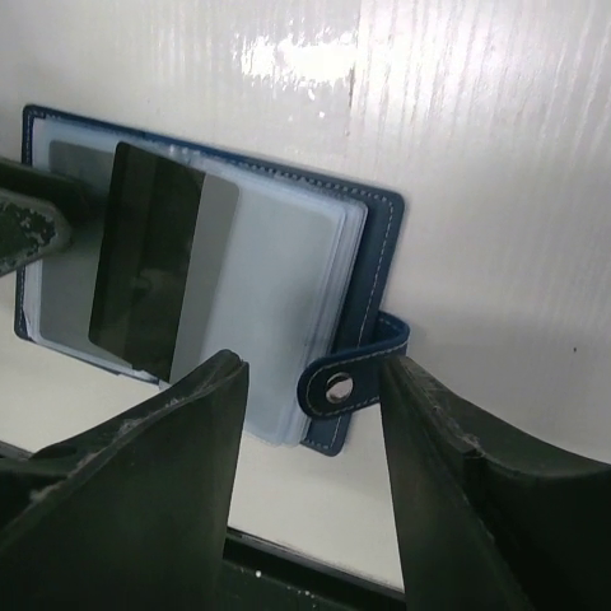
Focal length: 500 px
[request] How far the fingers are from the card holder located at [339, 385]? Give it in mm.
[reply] 11
